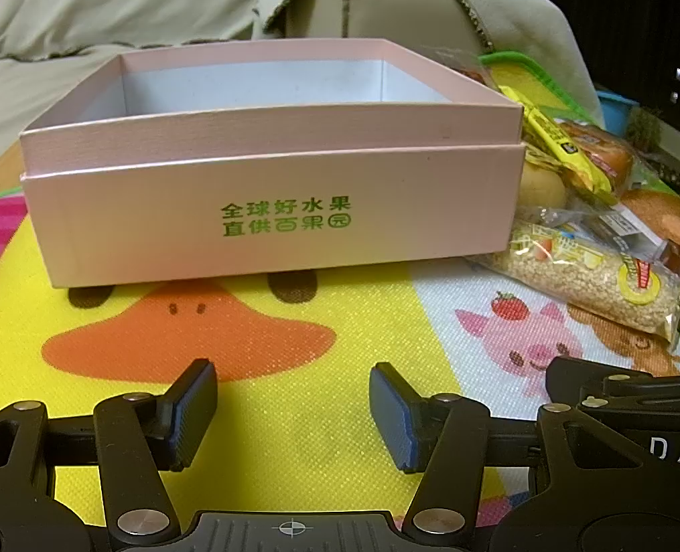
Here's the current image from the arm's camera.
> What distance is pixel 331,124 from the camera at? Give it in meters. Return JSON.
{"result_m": 0.173}
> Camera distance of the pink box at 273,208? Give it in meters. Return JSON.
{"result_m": 0.185}
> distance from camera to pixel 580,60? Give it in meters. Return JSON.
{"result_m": 0.485}
